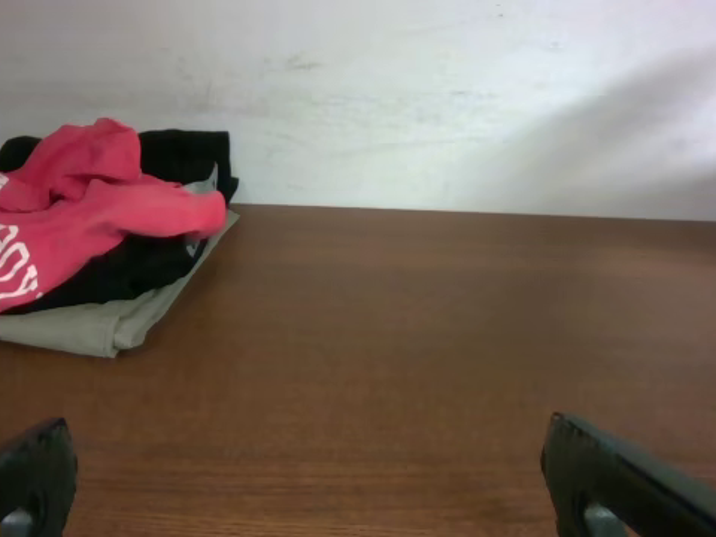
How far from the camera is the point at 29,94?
555 millimetres

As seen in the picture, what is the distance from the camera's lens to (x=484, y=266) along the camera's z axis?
523 millimetres

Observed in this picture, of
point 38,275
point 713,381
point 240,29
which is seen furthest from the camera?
point 240,29

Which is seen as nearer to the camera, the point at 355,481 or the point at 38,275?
the point at 355,481

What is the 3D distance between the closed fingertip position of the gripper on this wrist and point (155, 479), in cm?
22.3

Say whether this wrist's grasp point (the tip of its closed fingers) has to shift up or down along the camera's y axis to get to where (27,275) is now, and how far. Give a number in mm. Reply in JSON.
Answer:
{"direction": "up", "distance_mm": 29}

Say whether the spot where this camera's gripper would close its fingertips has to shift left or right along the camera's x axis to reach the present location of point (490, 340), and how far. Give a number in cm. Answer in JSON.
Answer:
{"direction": "right", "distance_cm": 11.7}

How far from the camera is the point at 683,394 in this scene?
37.4cm

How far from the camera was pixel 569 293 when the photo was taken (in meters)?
0.49

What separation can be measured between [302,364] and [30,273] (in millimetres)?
225

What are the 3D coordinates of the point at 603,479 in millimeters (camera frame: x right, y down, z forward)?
(39, 33, 80)

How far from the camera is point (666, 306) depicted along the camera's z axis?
477 millimetres

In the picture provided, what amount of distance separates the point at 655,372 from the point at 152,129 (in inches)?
22.78

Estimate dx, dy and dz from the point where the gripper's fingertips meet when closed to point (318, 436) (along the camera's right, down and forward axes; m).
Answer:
(-0.016, 0.073, 0.213)

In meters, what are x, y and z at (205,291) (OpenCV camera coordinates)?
(-0.144, 0.022, 0.443)

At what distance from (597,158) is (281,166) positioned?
0.39 metres

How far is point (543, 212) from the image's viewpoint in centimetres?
65.3

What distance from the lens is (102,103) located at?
1.851ft

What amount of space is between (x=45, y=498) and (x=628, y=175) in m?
0.69

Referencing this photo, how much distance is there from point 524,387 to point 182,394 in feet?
0.81

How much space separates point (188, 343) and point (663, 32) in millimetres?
585

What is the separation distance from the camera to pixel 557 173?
2.059 feet

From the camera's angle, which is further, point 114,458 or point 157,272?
point 157,272

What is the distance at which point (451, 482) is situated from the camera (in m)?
0.29

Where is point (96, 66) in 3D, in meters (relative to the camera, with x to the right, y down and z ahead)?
(-0.309, -0.239, 0.543)

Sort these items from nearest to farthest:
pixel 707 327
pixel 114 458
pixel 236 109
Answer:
pixel 114 458, pixel 707 327, pixel 236 109

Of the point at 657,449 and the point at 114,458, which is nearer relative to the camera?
the point at 114,458
